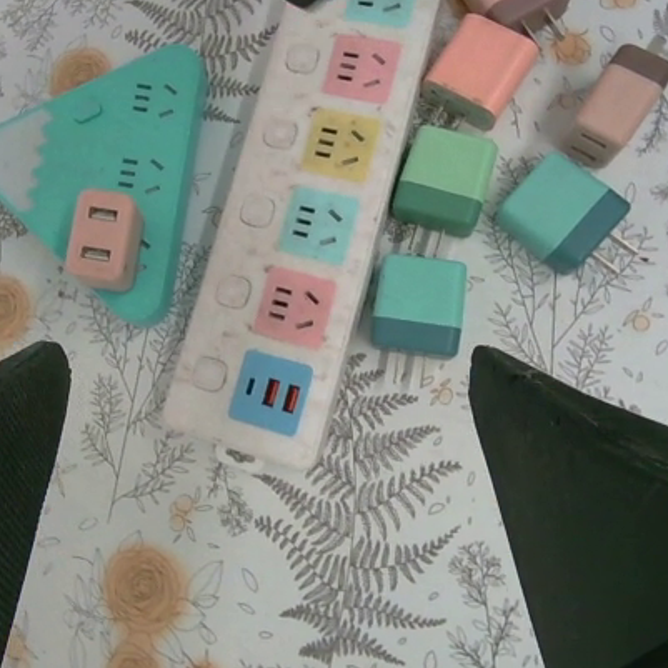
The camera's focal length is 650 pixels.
Fingertips: closer than 13 centimetres to the teal plug seen at (560, 212)? (Y/N)
Answer:
N
Distance, please: fingertips to the white power strip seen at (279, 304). Give it in cm. Don't use digits.
Answer:
Seventeen centimetres
